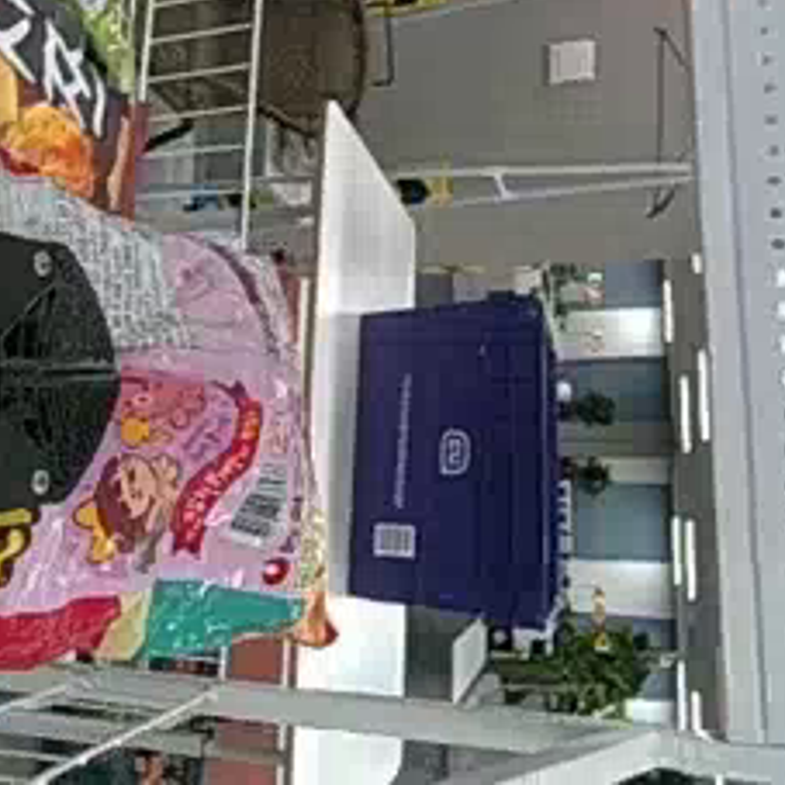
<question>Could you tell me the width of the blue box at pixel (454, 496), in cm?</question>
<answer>33.0 centimetres.</answer>
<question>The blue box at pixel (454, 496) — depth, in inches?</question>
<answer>48.1 inches.</answer>
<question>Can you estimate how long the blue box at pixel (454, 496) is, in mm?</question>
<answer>499 millimetres.</answer>
